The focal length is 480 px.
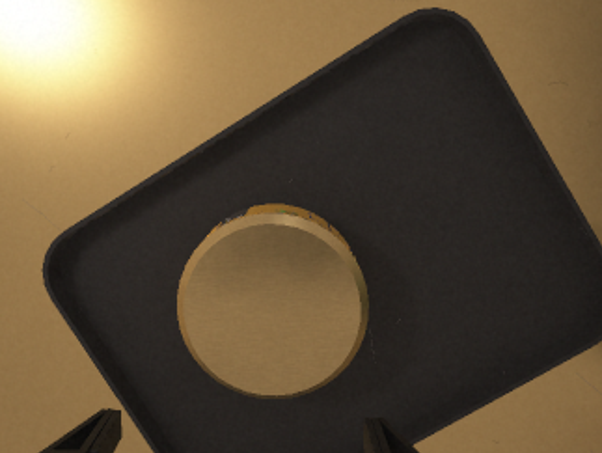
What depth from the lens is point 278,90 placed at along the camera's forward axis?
230 mm

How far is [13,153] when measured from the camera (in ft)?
0.767

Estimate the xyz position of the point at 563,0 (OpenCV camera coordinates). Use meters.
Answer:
(0.124, -0.107, 0.224)

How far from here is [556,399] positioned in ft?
0.861

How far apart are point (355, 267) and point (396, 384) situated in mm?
82

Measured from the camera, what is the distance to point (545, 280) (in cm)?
24.7

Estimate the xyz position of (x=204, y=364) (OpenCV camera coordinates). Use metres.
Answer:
(-0.043, 0.060, 0.216)

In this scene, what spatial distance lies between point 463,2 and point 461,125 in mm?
59

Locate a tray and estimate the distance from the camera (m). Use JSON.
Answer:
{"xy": [422, 239], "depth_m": 0.242}

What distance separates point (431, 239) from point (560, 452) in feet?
0.435

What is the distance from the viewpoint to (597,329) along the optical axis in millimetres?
244

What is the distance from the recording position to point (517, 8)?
0.735ft

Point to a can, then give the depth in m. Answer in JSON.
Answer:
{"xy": [273, 302], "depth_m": 0.211}

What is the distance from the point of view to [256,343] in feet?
0.703

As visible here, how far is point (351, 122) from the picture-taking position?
9.07 inches
